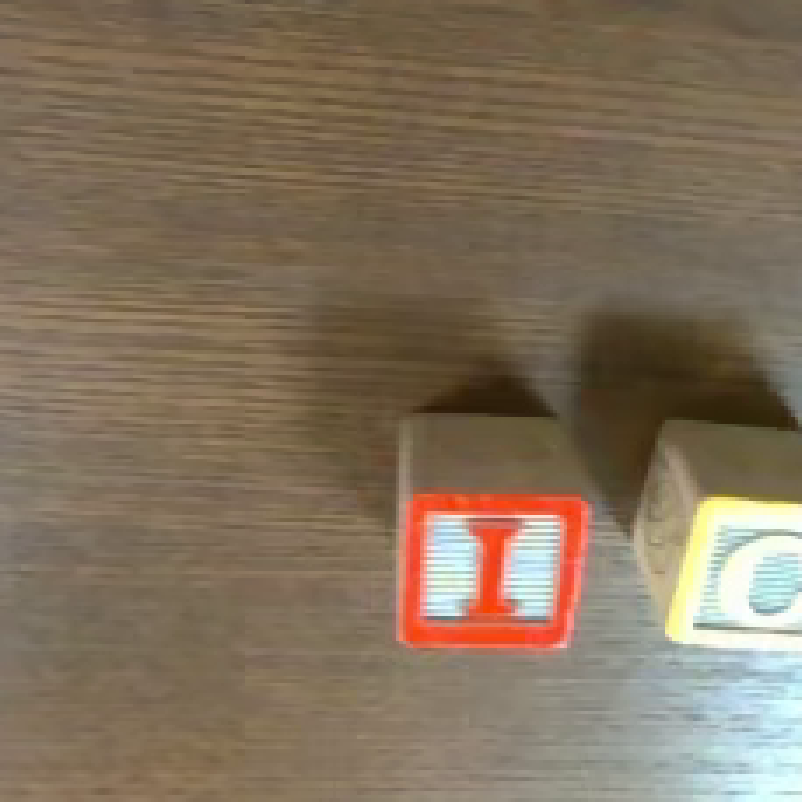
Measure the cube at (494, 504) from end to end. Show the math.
Real size ~ 4.0 cm
Opposite edges: (492, 647), (496, 420)
Size in pixels = sqrt((496 - 492)**2 + (647 - 420)**2) = 227 px
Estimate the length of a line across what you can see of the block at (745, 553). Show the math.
Real size ~ 4.1 cm
Opposite edges: (736, 647), (759, 427)
Size in pixels = sqrt((759 - 736)**2 + (647 - 427)**2) = 221 px
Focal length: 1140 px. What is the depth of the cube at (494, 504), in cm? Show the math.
Depth = focal length * real size / size in pixels = 1140 * 4.0 / 227 = 20.1 cm
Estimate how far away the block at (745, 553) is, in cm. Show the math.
Depth = focal length * real size / size in pixels = 1140 * 4.1 / 221 = 21.1 cm
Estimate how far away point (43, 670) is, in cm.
22.9
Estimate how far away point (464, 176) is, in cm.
19.6
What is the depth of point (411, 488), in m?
0.189
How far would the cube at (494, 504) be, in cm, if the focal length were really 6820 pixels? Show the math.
Depth = focal length * real size / size in pixels = 6820 * 4.0 / 227 = 120.2 cm
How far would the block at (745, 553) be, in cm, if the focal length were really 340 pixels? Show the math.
Depth = focal length * real size / size in pixels = 340 * 4.1 / 221 = 6.3 cm
